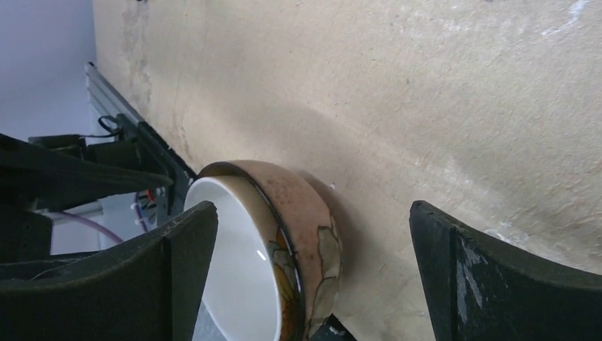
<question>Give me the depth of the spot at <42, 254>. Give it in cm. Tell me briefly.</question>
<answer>Measured from the camera, the spot at <42, 254> is 21.8cm away.</answer>
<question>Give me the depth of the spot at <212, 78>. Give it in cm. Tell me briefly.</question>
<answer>Measured from the camera, the spot at <212, 78> is 33.6cm away.</answer>
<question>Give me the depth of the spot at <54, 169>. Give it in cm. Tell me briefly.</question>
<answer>Measured from the camera, the spot at <54, 169> is 18.9cm away.</answer>
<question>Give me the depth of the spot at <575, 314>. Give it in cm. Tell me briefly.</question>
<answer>Measured from the camera, the spot at <575, 314> is 5.3cm away.</answer>
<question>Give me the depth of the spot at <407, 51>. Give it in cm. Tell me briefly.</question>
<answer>Measured from the camera, the spot at <407, 51> is 17.9cm away.</answer>
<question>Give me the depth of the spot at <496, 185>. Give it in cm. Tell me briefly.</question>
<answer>Measured from the camera, the spot at <496, 185> is 15.7cm away.</answer>
